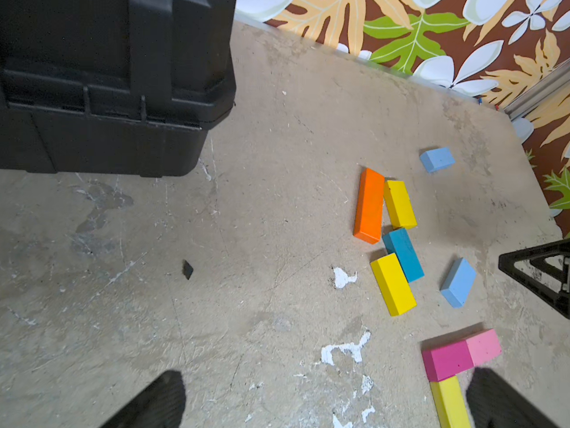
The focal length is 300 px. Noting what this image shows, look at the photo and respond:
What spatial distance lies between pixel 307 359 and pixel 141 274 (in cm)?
15.3

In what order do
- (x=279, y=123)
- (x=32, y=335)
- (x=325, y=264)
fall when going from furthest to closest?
(x=279, y=123), (x=325, y=264), (x=32, y=335)

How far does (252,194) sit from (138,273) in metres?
0.118

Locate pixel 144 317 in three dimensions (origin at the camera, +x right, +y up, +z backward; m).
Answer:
(-0.102, -0.073, -0.241)

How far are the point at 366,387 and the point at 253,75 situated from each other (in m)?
0.349

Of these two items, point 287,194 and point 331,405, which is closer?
point 331,405

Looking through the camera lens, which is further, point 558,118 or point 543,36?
point 558,118

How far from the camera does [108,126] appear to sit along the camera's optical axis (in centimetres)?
20.7

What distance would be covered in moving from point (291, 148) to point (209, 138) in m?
0.090

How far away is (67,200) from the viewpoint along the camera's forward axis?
0.836 ft

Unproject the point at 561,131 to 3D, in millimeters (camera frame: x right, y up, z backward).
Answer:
(630, 178, -589)

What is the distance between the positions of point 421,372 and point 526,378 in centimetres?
18.6

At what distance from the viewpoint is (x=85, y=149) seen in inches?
9.07

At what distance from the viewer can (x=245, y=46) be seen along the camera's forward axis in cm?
39.0

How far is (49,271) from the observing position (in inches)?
9.20

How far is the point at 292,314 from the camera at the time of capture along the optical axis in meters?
0.278

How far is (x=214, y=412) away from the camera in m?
0.231

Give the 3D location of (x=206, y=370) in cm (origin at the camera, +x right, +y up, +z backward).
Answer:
(-5.8, -11.3, -23.9)

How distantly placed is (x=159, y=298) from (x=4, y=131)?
13.4cm

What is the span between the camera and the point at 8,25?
0.491 feet

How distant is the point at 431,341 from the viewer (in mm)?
320

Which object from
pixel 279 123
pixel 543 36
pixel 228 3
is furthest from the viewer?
pixel 543 36
